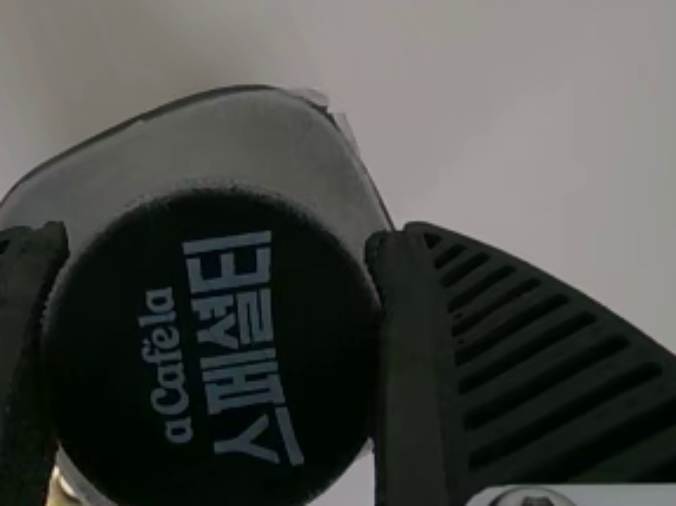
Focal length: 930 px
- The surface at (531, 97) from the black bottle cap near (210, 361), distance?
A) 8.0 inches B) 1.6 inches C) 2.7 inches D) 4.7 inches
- A) 8.0 inches
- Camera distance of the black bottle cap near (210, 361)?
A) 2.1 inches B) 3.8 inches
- B) 3.8 inches
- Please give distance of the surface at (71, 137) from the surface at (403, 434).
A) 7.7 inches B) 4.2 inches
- A) 7.7 inches
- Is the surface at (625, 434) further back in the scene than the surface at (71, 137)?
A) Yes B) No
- B) No
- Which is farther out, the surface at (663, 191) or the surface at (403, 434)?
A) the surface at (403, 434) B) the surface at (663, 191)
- B) the surface at (663, 191)
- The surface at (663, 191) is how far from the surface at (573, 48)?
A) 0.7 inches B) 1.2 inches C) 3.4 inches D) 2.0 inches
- D) 2.0 inches
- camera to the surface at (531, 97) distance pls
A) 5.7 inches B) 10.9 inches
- B) 10.9 inches
